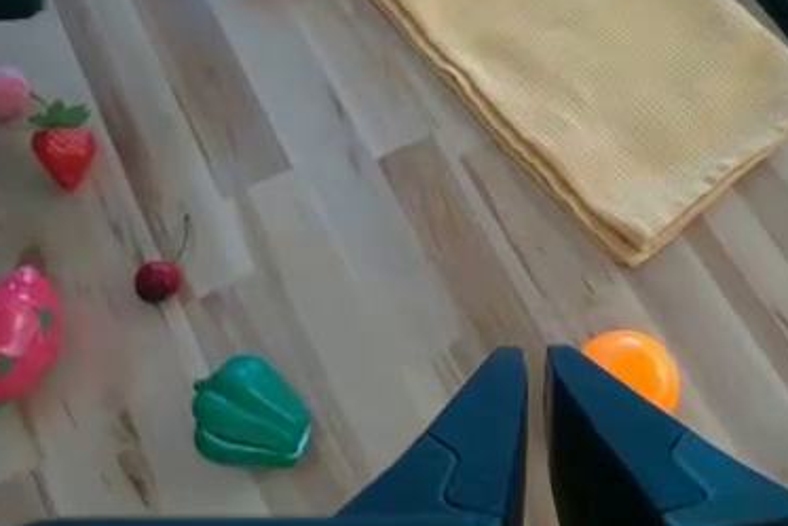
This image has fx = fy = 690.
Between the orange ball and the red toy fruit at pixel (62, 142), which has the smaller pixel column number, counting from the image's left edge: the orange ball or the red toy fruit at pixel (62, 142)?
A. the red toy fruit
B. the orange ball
A
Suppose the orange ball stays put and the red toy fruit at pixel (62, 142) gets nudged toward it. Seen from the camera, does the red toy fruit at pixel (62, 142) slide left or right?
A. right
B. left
A
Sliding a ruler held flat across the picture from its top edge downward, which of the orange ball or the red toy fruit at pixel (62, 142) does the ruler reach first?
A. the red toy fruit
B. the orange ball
A
